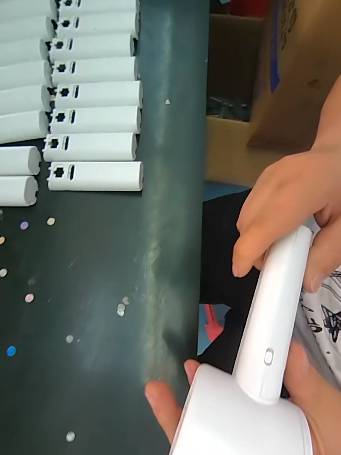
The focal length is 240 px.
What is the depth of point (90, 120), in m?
0.278
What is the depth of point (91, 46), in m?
0.297
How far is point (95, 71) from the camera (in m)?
0.292
